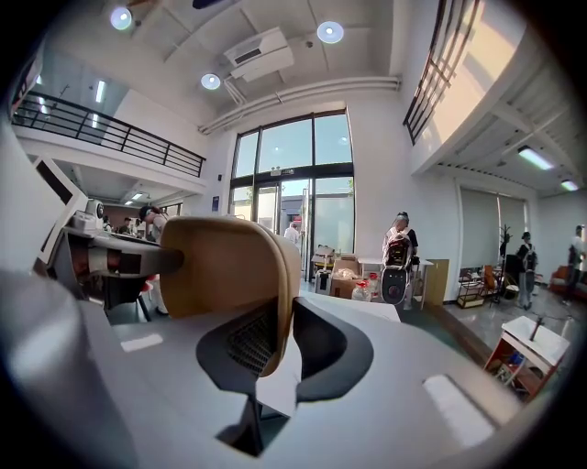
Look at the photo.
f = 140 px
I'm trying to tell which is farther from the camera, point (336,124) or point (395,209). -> point (336,124)
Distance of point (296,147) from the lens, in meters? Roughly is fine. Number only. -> 3.1
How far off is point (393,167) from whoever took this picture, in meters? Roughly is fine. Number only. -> 2.1
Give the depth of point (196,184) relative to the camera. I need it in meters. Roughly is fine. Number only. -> 3.7
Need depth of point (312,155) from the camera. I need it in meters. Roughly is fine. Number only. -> 3.0
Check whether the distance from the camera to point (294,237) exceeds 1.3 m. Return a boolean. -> true
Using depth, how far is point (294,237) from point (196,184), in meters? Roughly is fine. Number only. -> 3.4
